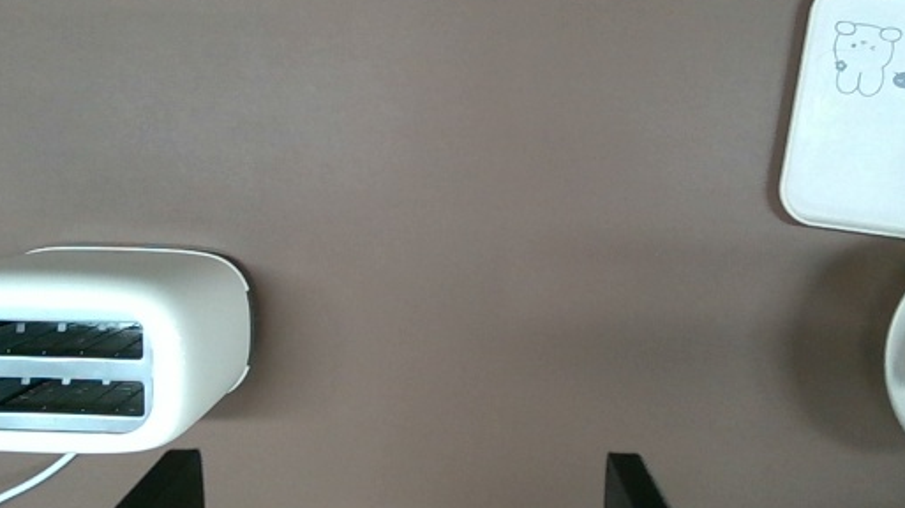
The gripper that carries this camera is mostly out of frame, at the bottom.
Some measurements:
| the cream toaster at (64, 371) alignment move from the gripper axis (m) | left by 0.268 / down by 0.066 |
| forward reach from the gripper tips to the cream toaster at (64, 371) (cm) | 32.5 |
